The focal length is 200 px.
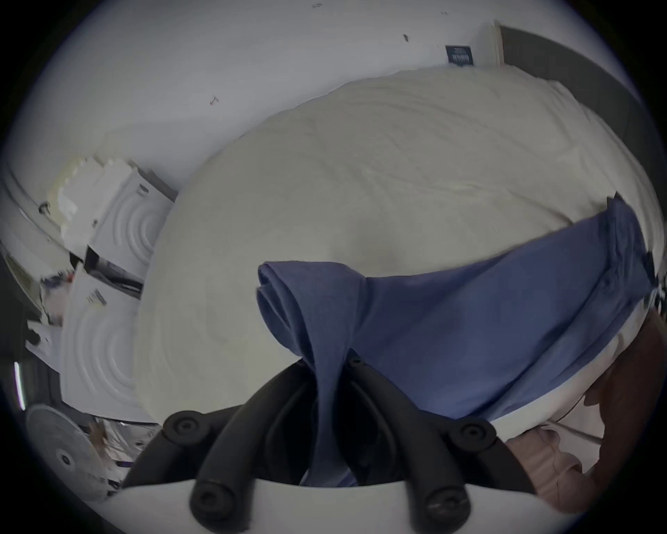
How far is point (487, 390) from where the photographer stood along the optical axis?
0.12 metres

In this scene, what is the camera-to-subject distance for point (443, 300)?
177 millimetres

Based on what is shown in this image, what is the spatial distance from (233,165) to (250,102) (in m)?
0.47

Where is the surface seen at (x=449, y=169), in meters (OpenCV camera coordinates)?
(0.176, -0.150, 0.243)

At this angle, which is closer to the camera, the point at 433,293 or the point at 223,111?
the point at 433,293

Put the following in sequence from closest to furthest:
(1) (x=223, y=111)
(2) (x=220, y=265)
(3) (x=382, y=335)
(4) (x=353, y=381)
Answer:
1. (4) (x=353, y=381)
2. (3) (x=382, y=335)
3. (2) (x=220, y=265)
4. (1) (x=223, y=111)

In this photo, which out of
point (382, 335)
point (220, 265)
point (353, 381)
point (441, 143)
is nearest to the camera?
point (353, 381)

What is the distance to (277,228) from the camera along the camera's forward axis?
32.2cm

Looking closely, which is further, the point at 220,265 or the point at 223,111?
the point at 223,111

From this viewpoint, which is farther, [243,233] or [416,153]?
[243,233]

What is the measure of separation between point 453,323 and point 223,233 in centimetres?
44.7

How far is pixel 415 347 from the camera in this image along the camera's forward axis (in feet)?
0.54

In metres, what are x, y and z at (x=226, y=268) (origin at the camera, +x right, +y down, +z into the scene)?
(-0.202, 0.001, 0.337)

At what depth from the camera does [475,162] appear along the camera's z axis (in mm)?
231

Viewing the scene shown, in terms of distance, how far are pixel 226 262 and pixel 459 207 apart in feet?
1.30

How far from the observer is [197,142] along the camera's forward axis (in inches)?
30.22

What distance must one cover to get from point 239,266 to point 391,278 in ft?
0.84

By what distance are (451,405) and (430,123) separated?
0.47m

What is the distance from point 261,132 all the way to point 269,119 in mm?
177

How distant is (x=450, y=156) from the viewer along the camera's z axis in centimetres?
25.3

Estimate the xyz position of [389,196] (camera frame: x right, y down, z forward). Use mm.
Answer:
(79, -101, 262)

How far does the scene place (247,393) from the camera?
0.22 m

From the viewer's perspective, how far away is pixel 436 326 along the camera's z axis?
16.7 centimetres
